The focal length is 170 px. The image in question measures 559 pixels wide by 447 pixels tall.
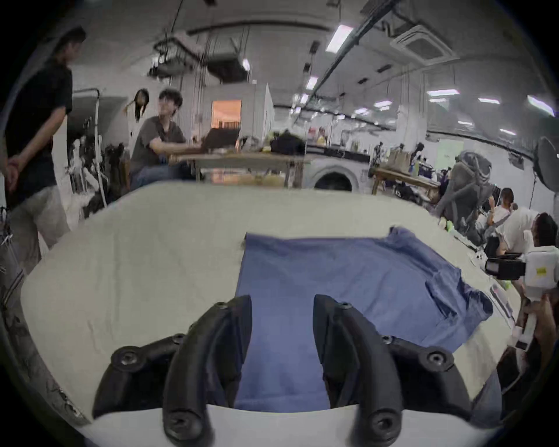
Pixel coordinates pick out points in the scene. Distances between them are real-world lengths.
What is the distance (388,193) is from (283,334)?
470.3cm

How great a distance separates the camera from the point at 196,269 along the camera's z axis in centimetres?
31.3

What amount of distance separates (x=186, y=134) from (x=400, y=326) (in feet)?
20.703

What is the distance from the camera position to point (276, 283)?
1.012ft

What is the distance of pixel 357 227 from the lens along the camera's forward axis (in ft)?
1.835

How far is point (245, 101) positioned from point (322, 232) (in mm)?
6221

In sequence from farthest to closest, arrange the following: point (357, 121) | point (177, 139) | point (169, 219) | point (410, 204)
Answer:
point (357, 121)
point (177, 139)
point (410, 204)
point (169, 219)

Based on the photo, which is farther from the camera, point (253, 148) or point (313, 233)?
point (253, 148)

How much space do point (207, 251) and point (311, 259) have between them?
25.1 cm

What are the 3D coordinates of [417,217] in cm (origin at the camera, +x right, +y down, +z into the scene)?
(79.3, -3.8, 73.9)

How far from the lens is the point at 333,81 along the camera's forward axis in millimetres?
5544

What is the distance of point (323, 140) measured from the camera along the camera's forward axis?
1313mm

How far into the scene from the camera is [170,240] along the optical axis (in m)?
0.383

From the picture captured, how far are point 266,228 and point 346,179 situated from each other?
43.23 inches

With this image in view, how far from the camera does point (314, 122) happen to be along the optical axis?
266.70 inches

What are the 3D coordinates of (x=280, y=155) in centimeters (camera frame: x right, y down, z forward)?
(0.8, -50.3, 114.2)

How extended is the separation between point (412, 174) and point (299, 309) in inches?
74.57

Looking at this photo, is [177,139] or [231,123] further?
[231,123]

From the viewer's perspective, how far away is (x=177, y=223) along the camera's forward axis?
464 mm

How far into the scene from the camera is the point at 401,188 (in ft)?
11.355

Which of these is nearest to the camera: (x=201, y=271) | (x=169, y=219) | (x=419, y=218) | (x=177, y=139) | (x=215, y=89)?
(x=201, y=271)

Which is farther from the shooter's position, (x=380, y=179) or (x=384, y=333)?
(x=380, y=179)

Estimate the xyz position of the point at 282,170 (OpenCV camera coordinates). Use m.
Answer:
(0.025, -0.430, 1.278)
